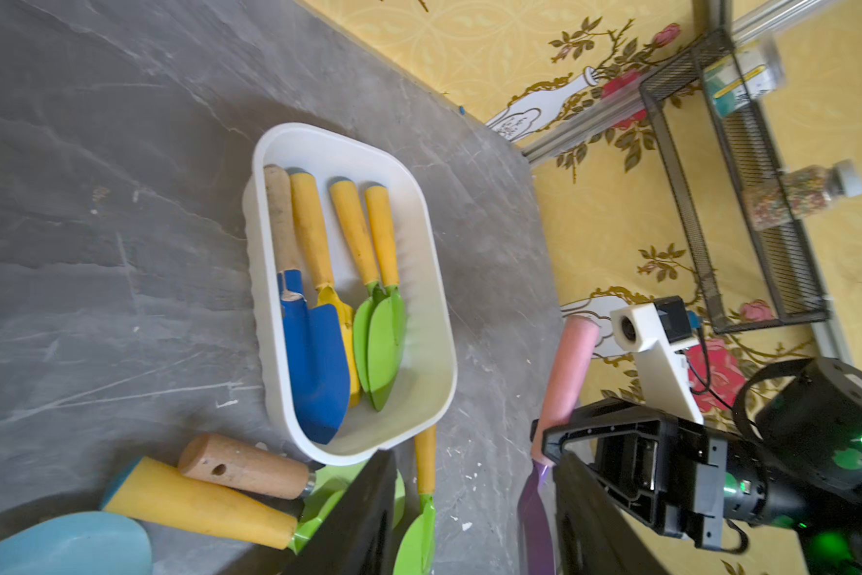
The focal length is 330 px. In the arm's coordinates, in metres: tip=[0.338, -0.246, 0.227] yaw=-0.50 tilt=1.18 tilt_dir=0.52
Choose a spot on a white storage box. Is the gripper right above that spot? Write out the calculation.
White storage box: pixel (325, 153)
Where the gripper would land: (232, 457)
Gap right in the image ≈ 0.007 m
Gap up in the image ≈ 0.227 m
Image right, in the arm's axes = (cos(yaw), sin(yaw)) = (cos(-0.50), sin(-0.50)) = (0.878, -0.479)
Image up, in the arm's axes = (-sin(yaw), cos(yaw)) = (0.479, 0.878)
Move = gap right × image right + gap up × image up = 0.007 × (0.878, -0.479) + 0.227 × (0.479, 0.878) = (0.115, 0.196) m
New position = tip + move = (0.338, -0.246) + (0.115, 0.196) = (0.453, -0.050) m
Length of the move = √(0.115² + 0.196²) = 0.227 m
Lined up (within 0.02 m)? 0.227 ≥ 0.02, so no
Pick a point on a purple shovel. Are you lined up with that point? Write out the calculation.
Purple shovel: pixel (581, 332)
Where the gripper would land: (232, 457)
Gap right in the image ≈ 0.148 m
Gap up in the image ≈ 0.077 m
Image right, in the arm's axes = (cos(yaw), sin(yaw)) = (cos(-0.50), sin(-0.50)) = (0.878, -0.479)
Image up, in the arm's axes = (-sin(yaw), cos(yaw)) = (0.479, 0.878)
Move = gap right × image right + gap up × image up = 0.148 × (0.878, -0.479) + 0.077 × (0.479, 0.878) = (0.167, -0.003) m
New position = tip + move = (0.338, -0.246) + (0.167, -0.003) = (0.505, -0.249) m
Length of the move = √(0.167² + (-0.003)²) = 0.167 m
Lined up (within 0.02 m)? 0.167 ≥ 0.02, so no
